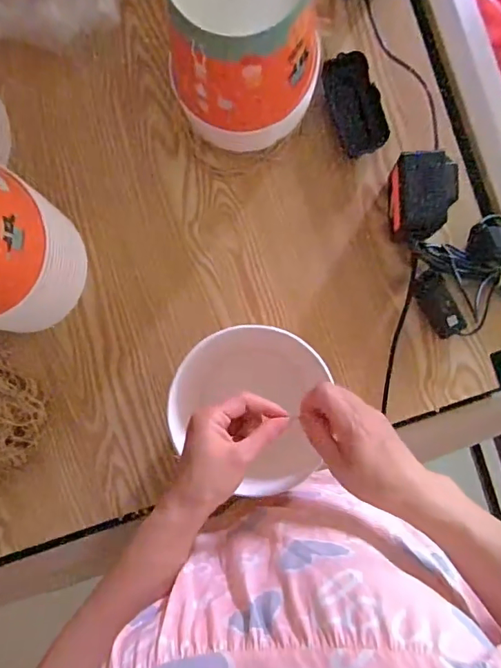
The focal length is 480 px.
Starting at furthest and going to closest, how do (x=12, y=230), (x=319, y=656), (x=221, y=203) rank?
(x=221, y=203) > (x=12, y=230) > (x=319, y=656)

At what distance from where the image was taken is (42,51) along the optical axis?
60.7cm

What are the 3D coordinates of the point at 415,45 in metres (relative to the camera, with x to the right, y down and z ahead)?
(0.190, -0.327, 0.619)

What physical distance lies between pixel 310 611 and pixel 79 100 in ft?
1.991

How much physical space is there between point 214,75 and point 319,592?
0.455 metres

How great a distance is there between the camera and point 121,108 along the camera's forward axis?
0.615 m

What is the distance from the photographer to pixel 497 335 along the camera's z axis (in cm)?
58.2

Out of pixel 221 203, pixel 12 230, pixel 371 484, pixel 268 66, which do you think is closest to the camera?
pixel 371 484

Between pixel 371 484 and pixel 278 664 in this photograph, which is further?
pixel 371 484

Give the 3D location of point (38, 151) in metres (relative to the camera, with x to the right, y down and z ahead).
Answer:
(-0.261, -0.218, 0.618)

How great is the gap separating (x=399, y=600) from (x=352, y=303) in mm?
377

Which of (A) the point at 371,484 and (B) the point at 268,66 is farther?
(B) the point at 268,66

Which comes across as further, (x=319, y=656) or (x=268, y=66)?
(x=268, y=66)

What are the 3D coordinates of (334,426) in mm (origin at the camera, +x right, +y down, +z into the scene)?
(67, 76, 383)

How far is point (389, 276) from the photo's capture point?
0.587 meters

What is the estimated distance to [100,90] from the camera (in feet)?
2.011

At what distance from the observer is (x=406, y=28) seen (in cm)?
62.1

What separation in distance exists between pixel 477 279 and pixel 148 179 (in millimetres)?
400

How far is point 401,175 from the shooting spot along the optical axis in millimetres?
552

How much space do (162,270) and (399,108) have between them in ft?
1.093

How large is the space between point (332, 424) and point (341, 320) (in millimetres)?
237

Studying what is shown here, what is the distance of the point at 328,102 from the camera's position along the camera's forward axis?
601 mm

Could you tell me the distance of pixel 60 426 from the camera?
596 mm
